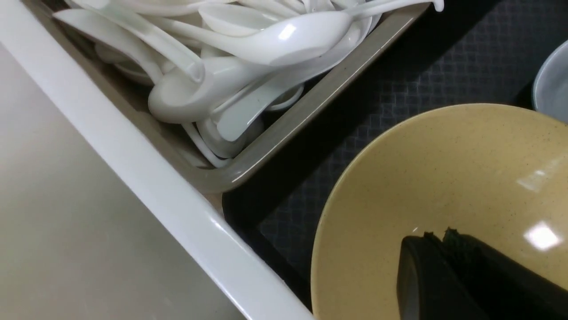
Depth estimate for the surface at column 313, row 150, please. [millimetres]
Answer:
331 millimeters
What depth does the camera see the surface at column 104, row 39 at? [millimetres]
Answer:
270 millimeters
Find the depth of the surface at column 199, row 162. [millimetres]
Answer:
272 millimeters
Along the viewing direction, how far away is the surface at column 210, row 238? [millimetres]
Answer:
178 millimeters
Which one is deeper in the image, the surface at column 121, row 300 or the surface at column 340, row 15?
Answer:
the surface at column 121, row 300
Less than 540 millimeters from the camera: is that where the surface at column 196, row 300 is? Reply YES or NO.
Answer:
YES
